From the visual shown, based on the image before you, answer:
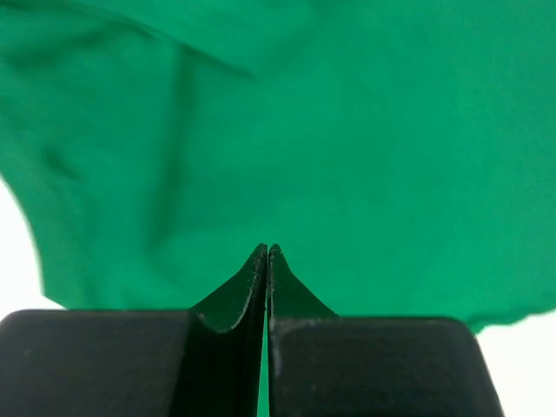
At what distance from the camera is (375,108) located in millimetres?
181

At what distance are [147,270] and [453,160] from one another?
194 mm

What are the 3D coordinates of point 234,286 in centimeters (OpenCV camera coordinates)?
(-1.4, 2.2, 9.8)

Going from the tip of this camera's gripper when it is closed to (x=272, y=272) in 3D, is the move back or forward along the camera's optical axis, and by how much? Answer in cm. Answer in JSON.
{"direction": "back", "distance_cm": 3.7}

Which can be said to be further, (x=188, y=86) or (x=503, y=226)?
(x=503, y=226)

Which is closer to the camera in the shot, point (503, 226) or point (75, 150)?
point (75, 150)

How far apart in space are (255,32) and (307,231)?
0.111 metres

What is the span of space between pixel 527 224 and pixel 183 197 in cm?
21.9

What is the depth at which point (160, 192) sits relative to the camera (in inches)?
7.38

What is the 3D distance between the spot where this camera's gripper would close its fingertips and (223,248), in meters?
0.063

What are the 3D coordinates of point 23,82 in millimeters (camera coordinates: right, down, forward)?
(-122, -60, 158)

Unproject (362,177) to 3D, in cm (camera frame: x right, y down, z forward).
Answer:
(4.6, -2.0, 19.7)

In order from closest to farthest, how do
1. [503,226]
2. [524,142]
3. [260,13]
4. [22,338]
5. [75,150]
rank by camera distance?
1. [22,338]
2. [260,13]
3. [75,150]
4. [524,142]
5. [503,226]

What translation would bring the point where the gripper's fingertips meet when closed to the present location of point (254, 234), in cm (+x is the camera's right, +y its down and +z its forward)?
(-0.9, -1.0, 5.6)

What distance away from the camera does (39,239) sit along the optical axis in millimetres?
190

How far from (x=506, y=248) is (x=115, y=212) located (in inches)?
9.77

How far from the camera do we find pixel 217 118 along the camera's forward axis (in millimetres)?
176

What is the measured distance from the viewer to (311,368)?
3.1 centimetres

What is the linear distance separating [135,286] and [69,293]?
0.040 metres

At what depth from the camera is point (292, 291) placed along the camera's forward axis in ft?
0.310

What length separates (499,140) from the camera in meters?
0.195

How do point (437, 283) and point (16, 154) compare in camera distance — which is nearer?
point (16, 154)

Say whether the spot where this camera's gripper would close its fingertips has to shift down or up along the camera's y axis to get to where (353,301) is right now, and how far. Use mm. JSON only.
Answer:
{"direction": "down", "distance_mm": 37}

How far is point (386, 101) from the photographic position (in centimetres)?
18.0

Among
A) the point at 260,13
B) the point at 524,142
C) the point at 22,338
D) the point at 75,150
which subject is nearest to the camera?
the point at 22,338

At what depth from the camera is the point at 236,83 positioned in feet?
0.555

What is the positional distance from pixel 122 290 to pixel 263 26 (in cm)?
17.0
